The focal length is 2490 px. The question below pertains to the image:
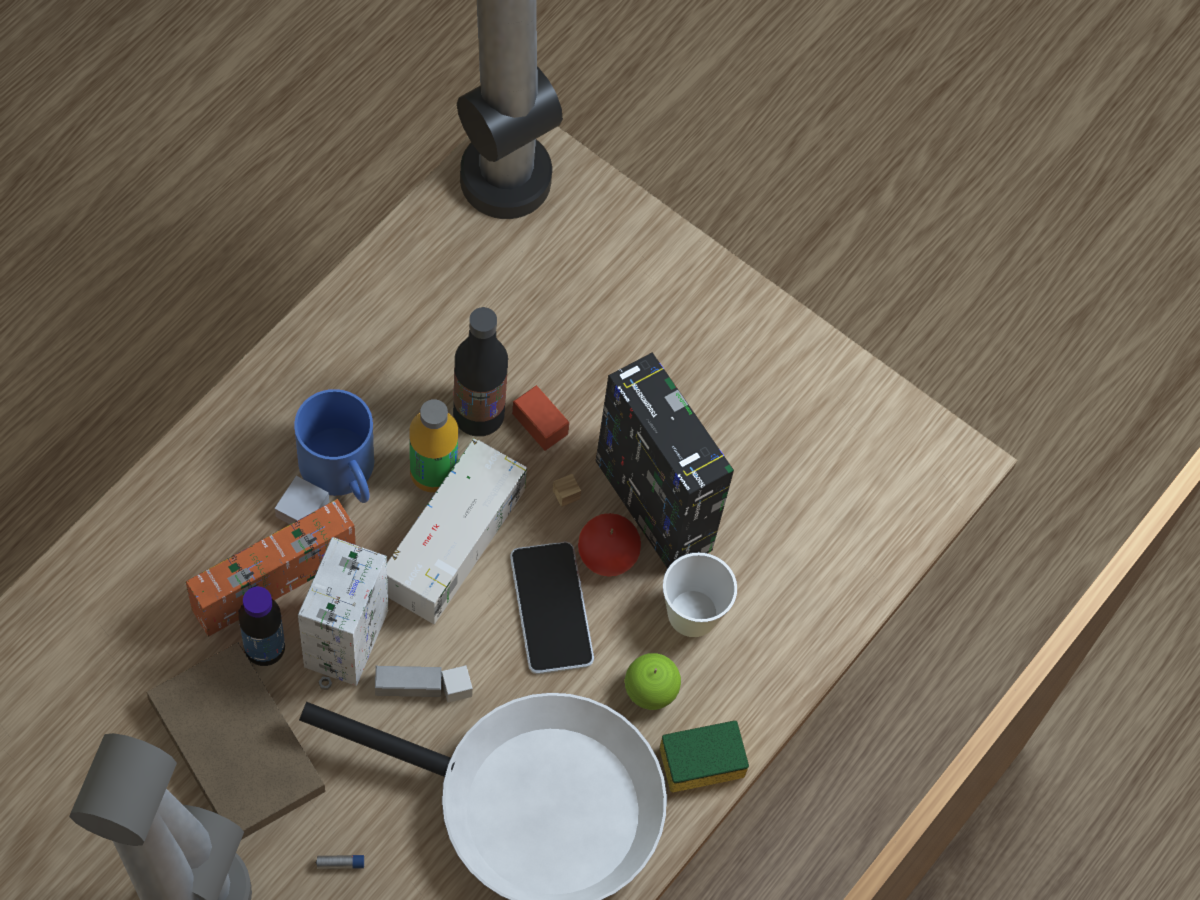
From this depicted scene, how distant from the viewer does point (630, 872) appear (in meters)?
2.644

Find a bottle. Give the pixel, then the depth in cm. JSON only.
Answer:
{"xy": [432, 445], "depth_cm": 275.4}

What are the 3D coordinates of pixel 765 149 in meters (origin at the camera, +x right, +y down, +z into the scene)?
(0.261, -0.473, 3.927)

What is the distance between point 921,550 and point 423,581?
1.897ft

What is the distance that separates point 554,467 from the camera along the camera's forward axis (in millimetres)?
2881

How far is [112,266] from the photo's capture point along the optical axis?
3763 millimetres

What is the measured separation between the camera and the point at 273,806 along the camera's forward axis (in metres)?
2.659

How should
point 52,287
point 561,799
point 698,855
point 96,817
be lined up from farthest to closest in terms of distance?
point 52,287 → point 698,855 → point 561,799 → point 96,817

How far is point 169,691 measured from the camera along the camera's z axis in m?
2.706

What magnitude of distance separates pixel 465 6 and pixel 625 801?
1714 millimetres

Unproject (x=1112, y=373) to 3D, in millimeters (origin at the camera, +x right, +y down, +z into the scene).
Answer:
(780, -116, 3795)

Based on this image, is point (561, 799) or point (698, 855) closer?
point (561, 799)

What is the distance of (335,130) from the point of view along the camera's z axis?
12.765 feet

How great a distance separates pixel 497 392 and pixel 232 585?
36.8 cm

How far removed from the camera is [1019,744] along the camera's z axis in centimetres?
322.9

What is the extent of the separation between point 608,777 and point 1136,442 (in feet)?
4.430

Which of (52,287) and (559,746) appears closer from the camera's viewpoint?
(559,746)

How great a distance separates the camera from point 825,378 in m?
2.954
